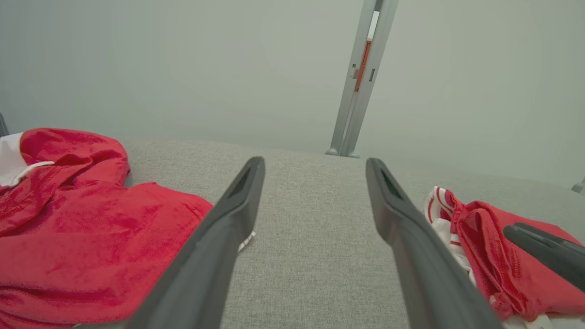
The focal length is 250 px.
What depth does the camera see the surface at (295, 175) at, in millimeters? I'd say 389 millimeters.
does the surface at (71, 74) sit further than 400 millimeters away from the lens Yes
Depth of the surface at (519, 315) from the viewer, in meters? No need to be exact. Somewhere near 0.21 meters.
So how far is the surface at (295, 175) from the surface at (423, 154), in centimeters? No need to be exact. Around 60 centimeters, point to point.
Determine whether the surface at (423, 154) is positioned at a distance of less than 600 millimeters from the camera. No
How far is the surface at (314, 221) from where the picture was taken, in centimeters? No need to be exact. The surface at (314, 221) sits about 30 centimeters away.
